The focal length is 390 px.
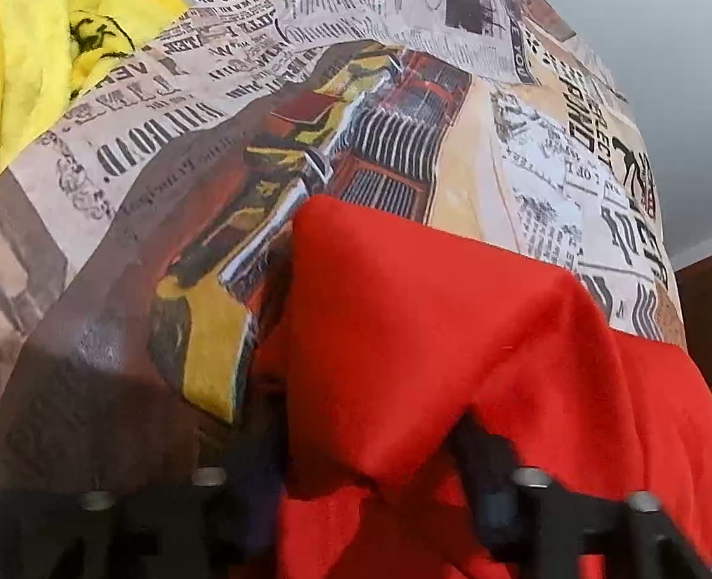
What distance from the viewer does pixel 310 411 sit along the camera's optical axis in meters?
0.094

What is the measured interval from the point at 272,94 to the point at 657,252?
0.309 m

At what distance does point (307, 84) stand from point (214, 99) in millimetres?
67

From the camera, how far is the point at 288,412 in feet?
0.330

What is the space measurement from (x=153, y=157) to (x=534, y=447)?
0.165 meters

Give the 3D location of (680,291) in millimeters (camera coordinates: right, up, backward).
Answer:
(1797, 12, -1606)

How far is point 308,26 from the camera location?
226mm

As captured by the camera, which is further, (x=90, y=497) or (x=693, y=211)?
(x=693, y=211)

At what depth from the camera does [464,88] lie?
0.243 metres

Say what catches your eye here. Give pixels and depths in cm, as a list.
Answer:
- newspaper-print bedspread (149, 150): 12.2 cm

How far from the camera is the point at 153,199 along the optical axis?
4.55 inches

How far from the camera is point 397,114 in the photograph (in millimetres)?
220

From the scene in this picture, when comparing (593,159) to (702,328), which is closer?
(593,159)

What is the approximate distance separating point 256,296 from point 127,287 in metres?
0.045

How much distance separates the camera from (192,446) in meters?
0.096

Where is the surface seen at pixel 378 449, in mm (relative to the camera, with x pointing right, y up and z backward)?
(5, -37, -84)

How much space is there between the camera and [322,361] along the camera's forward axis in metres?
0.100
